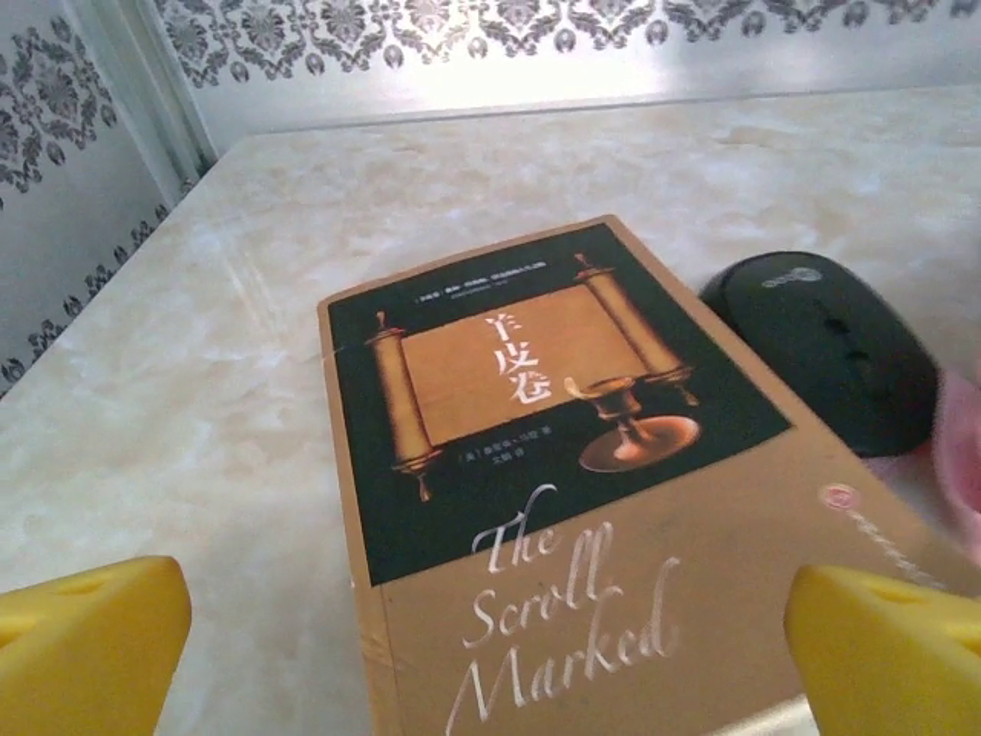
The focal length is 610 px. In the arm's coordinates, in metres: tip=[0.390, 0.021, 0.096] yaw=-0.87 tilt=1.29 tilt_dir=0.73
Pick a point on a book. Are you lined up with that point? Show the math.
Book: at (537, 384)
Where the gripper would land if it went straight down: (509, 731)
Offset right in the image: about 0.013 m
Offset up in the image: about 0.111 m
Image right, in the arm's axes = (cos(yaw), sin(yaw)) = (cos(-0.87), sin(-0.87)) = (0.645, -0.764)
Image up, in the arm's axes = (-sin(yaw), cos(yaw)) = (0.764, 0.645)
Move = offset right * image right + offset up * image up = 0.013 * (0.645, -0.764) + 0.111 * (0.764, 0.645) = (0.093, 0.062) m
Goal = tip + move = (0.390, 0.021) + (0.093, 0.062) = (0.483, 0.083) m
Distance to move = sqrt(0.093^2 + 0.062^2) = 0.112 m
Lined up (within 0.02 m)? 0.112 >= 0.02, so no
